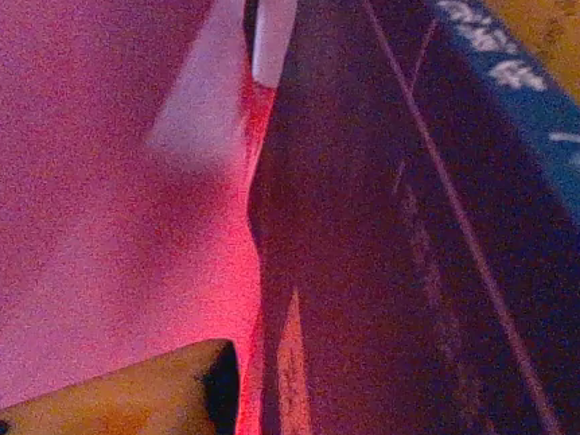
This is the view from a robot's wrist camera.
- Give the two-axis move, ignoring depth, that centers the gripper on the dark blue book. Answer in centimetres.
- Right 1 cm; up 4 cm
